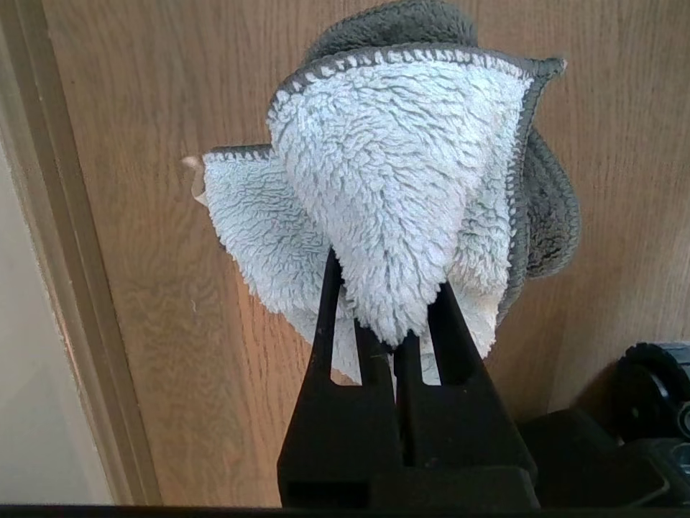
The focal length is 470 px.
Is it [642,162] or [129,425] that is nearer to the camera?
[642,162]

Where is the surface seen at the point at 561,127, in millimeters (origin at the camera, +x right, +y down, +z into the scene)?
(202, -122, 435)

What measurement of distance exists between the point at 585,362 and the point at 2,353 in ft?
1.948

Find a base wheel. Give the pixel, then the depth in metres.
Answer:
[688, 389], 0.413 metres

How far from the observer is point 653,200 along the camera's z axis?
46.4cm

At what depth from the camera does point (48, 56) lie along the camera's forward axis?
0.402 metres

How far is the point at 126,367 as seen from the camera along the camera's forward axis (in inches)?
22.00

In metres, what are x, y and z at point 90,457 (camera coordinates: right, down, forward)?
(-0.290, 0.226, 0.522)

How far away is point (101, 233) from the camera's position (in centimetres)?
48.6

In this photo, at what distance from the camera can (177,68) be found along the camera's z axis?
0.414 meters

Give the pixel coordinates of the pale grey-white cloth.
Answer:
(383,179)

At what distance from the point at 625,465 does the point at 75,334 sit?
20.17 inches

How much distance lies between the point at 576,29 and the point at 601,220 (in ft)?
0.602

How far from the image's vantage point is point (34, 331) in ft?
1.395

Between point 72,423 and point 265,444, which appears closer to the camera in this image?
point 72,423

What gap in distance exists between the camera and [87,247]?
0.478m

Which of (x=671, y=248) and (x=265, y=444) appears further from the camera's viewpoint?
(x=265, y=444)

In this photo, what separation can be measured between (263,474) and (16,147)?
19.24 inches

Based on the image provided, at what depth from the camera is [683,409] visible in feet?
1.269
